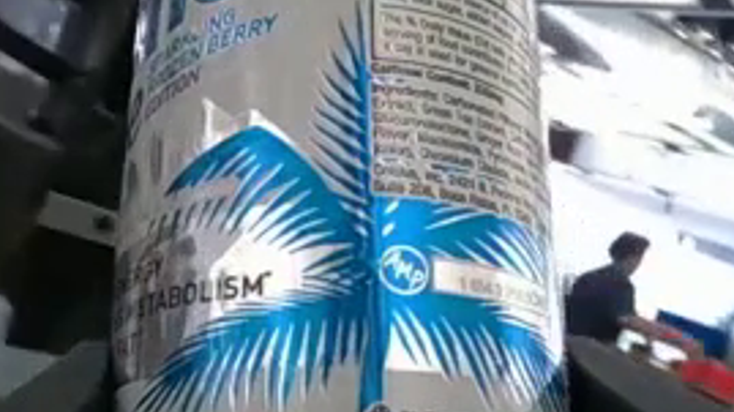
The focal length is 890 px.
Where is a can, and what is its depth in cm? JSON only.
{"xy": [334, 274], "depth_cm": 8.3}
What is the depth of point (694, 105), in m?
4.852
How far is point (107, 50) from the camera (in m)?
0.321
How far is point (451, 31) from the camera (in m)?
0.095
